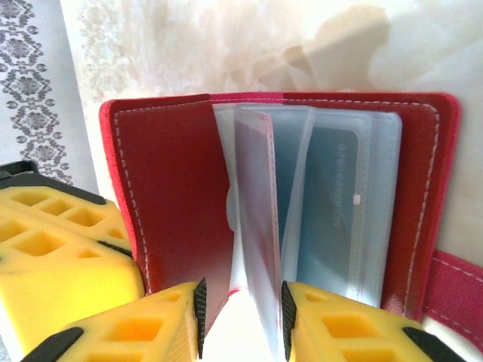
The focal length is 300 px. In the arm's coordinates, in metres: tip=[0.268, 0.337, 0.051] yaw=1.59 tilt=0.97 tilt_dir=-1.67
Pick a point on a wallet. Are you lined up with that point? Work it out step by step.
Wallet: at (190, 205)
Where the gripper would land if lowered straight down: (296, 270)
Gap right in the image: about -0.029 m
Gap up in the image: about 0.023 m
Image right, in the arm's axes = (cos(yaw), sin(yaw)) = (cos(1.59), sin(1.59)) = (-0.019, 1.000)
Image up, in the arm's axes = (-sin(yaw), cos(yaw)) = (-1.000, -0.019)
Move = gap right * image right + gap up * image up = -0.029 * (-0.019, 1.000) + 0.023 * (-1.000, -0.019) = (-0.022, -0.029) m
Goal = tip + move = (0.268, 0.337) + (-0.022, -0.029) = (0.246, 0.308) m
Length of the move = sqrt((-0.022)^2 + (-0.029)^2) = 0.036 m
Lined up (within 0.02 m)? 0.036 >= 0.02, so no
